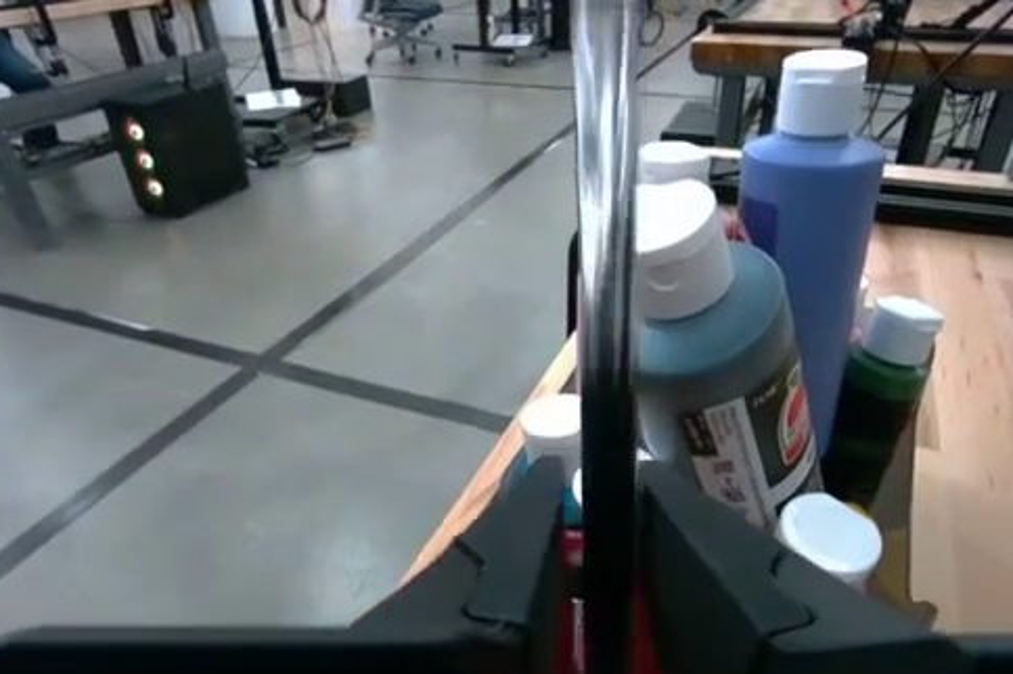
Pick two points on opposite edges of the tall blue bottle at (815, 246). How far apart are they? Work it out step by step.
Actual size: about 4.4 cm
Edges: (747, 234), (865, 256)
Apparent size = sqrt((865 - 747)^2 + (256 - 234)^2) = 120 px
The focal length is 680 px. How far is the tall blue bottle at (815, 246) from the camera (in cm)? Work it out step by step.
Distance from the camera = focal length * actual size / apparent size = 680 * 4.4 / 120 = 24.9 cm
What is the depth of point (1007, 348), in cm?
44.9
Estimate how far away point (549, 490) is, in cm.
9.1
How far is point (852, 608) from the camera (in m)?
0.06
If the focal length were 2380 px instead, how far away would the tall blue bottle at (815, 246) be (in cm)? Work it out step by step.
Distance from the camera = focal length * actual size / apparent size = 2380 * 4.4 / 120 = 87.3 cm
